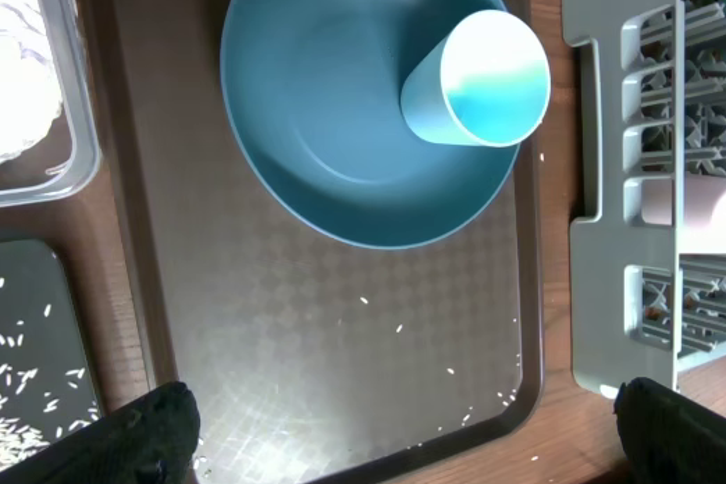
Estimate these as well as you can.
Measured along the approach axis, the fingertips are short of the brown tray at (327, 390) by 18 centimeters.
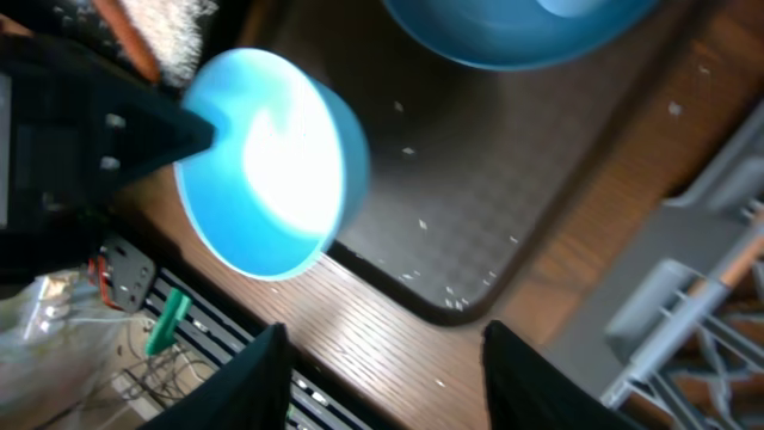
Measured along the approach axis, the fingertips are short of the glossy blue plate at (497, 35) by 25 centimeters.
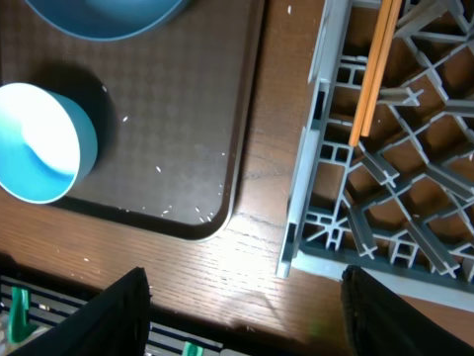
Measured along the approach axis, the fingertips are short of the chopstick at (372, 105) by 19 centimeters.
